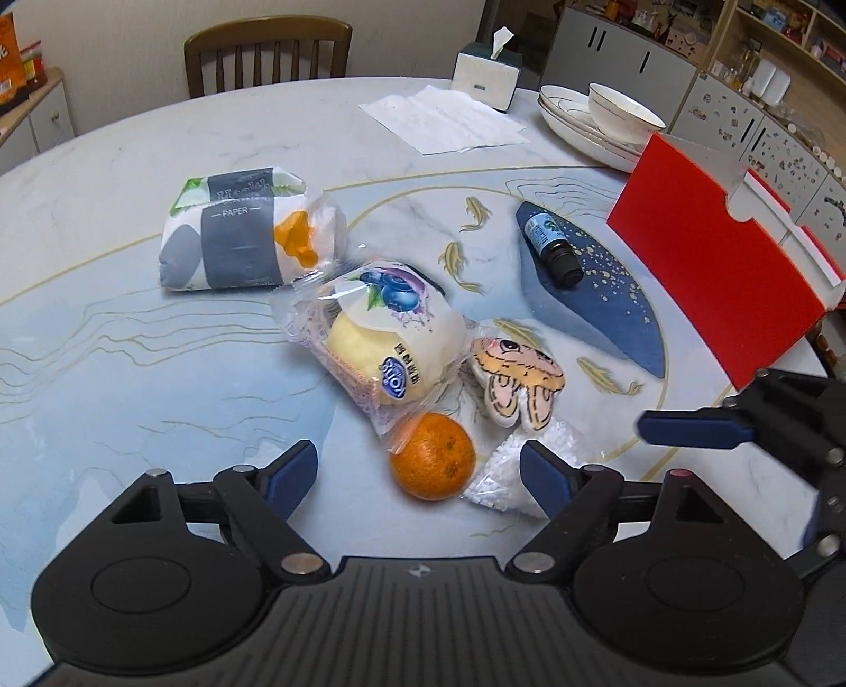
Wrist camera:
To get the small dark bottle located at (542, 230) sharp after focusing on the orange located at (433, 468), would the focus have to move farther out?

yes

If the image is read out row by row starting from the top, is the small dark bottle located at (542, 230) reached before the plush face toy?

yes

